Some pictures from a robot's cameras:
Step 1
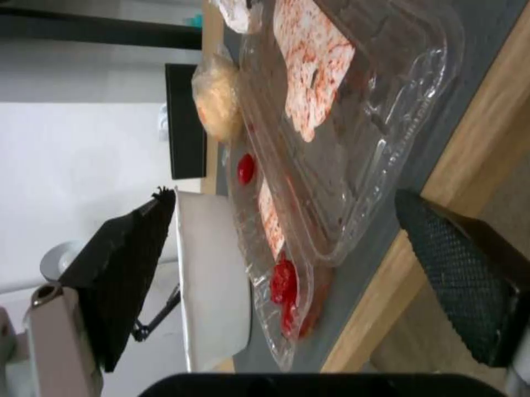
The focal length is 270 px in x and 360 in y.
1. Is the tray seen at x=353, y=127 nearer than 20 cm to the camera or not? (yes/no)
Yes
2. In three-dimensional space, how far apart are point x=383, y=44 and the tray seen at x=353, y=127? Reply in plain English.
Looks like 4 cm.
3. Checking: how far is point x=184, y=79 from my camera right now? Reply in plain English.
Around 70 cm.
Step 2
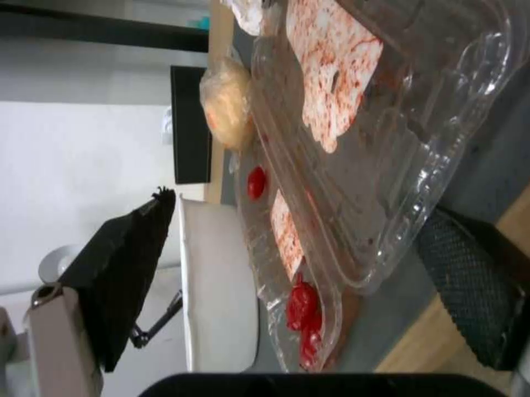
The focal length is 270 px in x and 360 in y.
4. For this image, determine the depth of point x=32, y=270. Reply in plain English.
Estimated at 86 cm.
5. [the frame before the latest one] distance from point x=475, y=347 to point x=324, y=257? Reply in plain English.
roughly 11 cm
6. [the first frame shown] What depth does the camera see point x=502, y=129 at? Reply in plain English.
Its depth is about 10 cm.
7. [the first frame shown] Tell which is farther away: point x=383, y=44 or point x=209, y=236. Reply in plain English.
Point x=209, y=236 is further away.
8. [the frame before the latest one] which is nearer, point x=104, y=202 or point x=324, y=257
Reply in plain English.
Closer: point x=324, y=257
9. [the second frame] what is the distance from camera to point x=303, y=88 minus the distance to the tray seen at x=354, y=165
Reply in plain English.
Point x=303, y=88 sits 5 cm further back.
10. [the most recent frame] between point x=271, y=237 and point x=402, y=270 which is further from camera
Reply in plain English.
The more distant is point x=271, y=237.
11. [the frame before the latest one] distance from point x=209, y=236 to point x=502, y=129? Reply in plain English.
I'd say 33 cm.
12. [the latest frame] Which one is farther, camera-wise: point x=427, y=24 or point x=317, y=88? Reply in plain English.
Point x=317, y=88 sits farther back.
